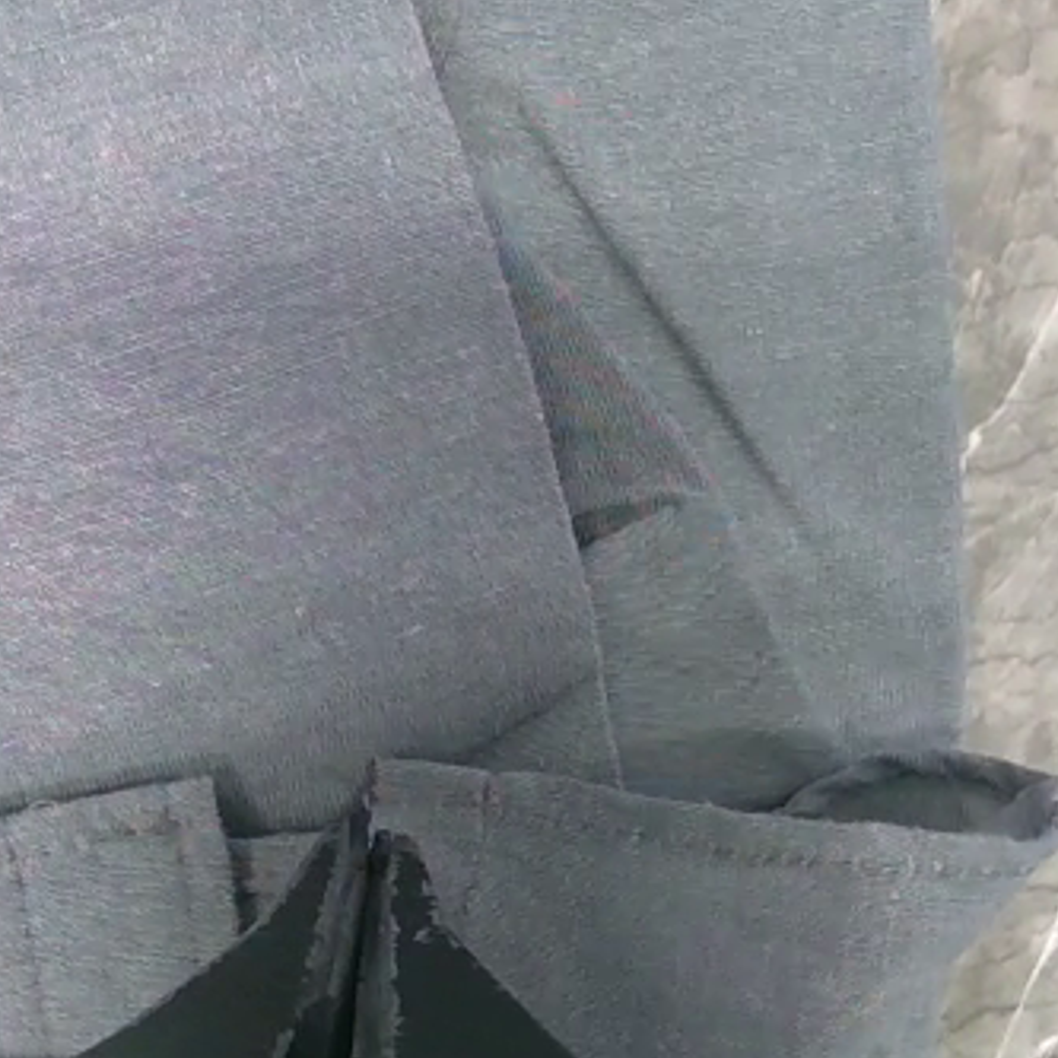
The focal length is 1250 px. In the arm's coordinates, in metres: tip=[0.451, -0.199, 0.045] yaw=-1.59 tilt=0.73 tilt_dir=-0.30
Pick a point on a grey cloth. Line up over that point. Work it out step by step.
Grey cloth: at (36, 401)
Going straight down, the gripper lands at: (347, 815)
Offset right in the image: about -0.038 m
Offset up in the image: about 0.053 m
Image right, in the arm's axes = (cos(yaw), sin(yaw)) = (cos(-1.59), sin(-1.59)) = (-0.019, -1.000)
Image up, in the arm's axes = (-sin(yaw), cos(yaw)) = (1.000, -0.019)
Move = offset right * image right + offset up * image up = -0.038 * (-0.019, -1.000) + 0.053 * (1.000, -0.019) = (0.054, 0.037) m
Goal = tip + move = (0.451, -0.199) + (0.054, 0.037) = (0.505, -0.162) m
Length of the move = sqrt(0.054^2 + 0.037^2) = 0.065 m
Lined up already (within 0.02 m)? 0.065 >= 0.02, so no
